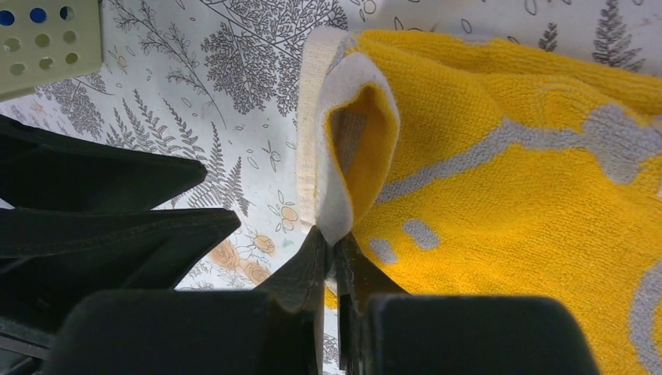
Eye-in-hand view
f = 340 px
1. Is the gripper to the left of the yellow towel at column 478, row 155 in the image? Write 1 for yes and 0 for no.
1
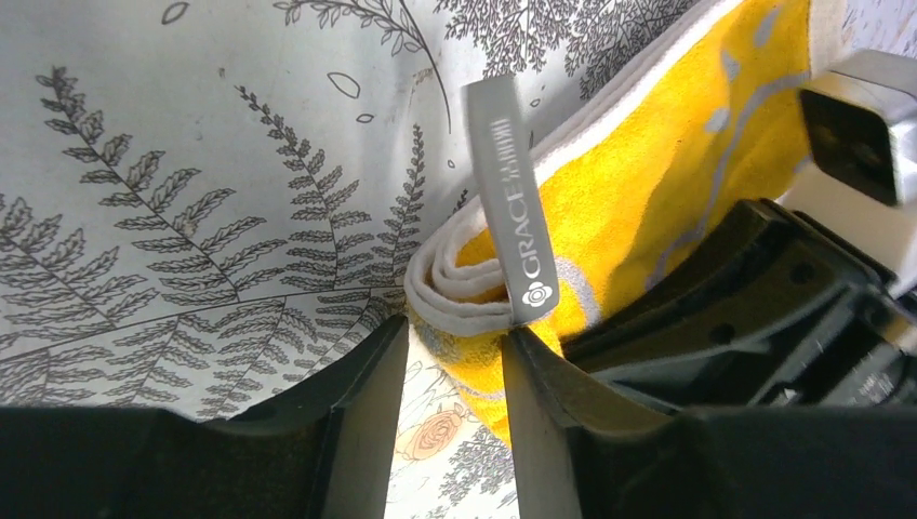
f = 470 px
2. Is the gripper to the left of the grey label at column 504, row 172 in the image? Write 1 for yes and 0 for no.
1
